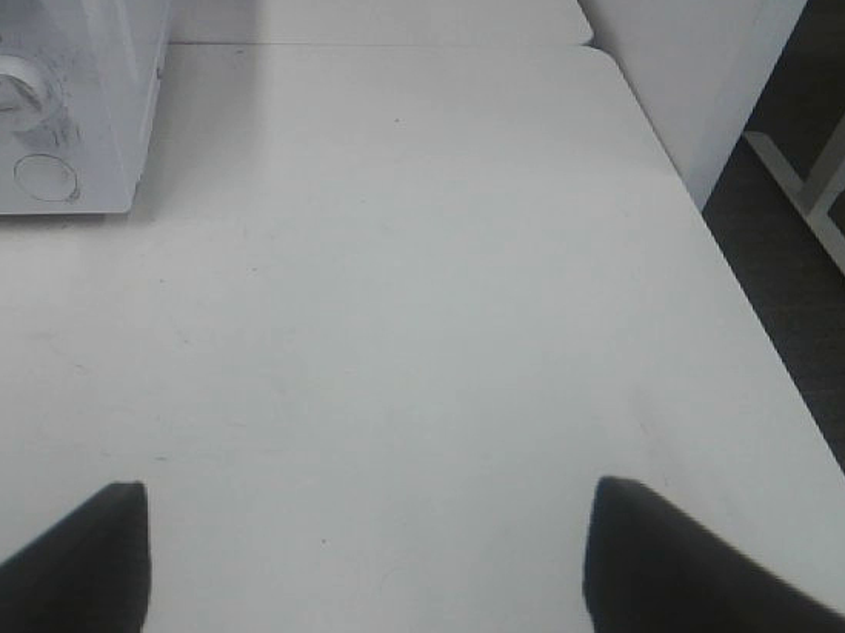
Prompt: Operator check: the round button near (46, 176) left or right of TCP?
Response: From what I can see, left.

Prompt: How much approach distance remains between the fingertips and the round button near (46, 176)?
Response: Approximately 381mm.

